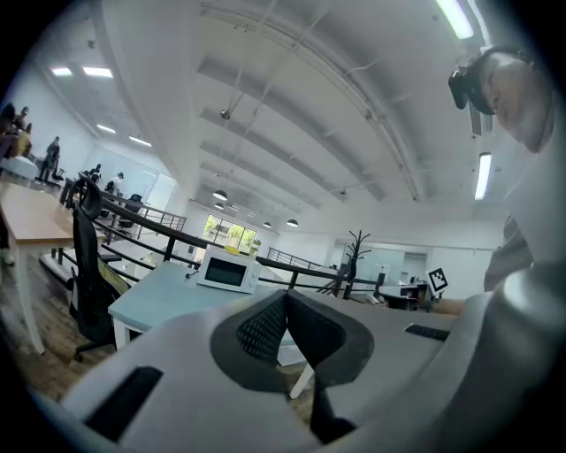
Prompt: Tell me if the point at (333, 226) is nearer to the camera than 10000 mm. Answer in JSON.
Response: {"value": true}

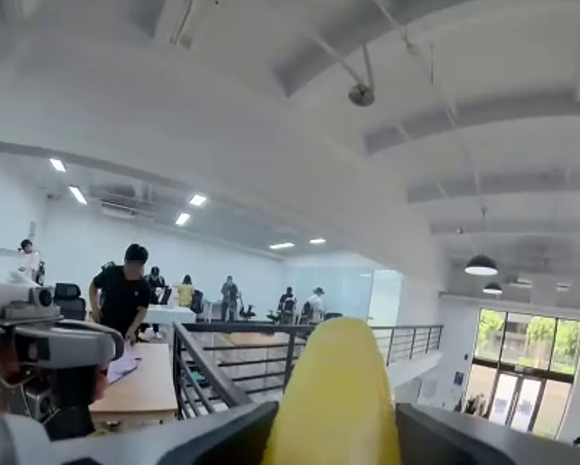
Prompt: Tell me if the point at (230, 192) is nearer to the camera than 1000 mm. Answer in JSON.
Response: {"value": false}

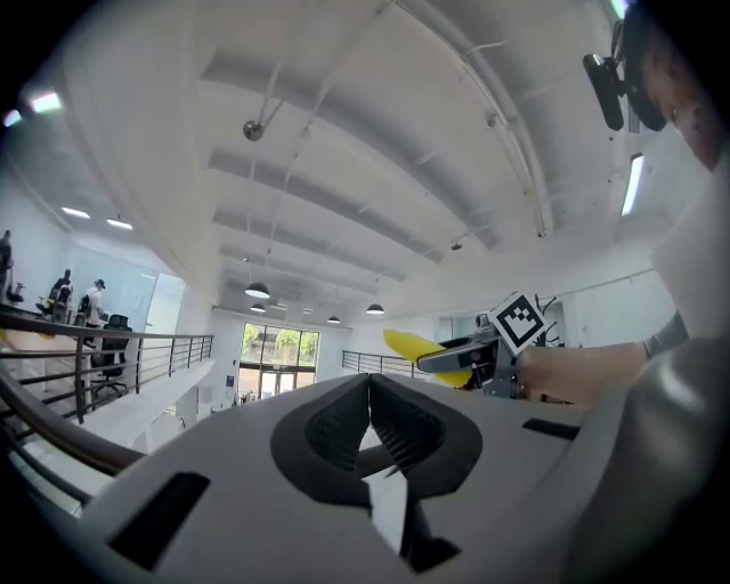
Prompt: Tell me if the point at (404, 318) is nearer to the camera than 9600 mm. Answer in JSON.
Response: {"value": true}

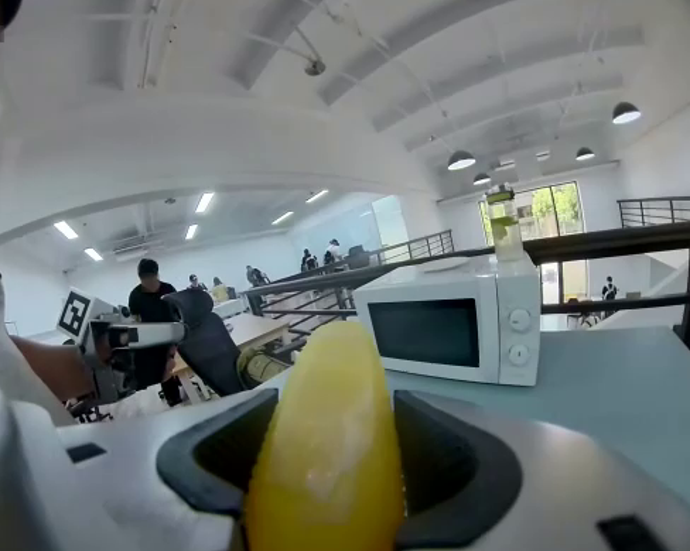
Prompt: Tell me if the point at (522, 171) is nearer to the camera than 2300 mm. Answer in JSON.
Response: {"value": false}

